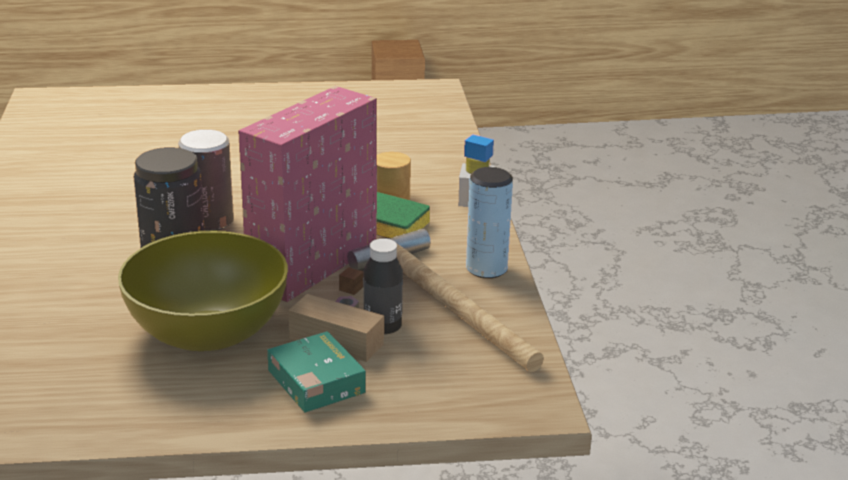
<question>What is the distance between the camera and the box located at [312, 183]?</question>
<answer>About 1.5 metres.</answer>
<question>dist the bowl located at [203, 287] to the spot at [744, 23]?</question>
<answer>It comes to 3.2 metres.</answer>
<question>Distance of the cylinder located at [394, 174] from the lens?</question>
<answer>I'd estimate 1.7 metres.</answer>
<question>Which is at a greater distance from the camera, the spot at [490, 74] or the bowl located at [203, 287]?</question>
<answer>That would be the spot at [490, 74].</answer>
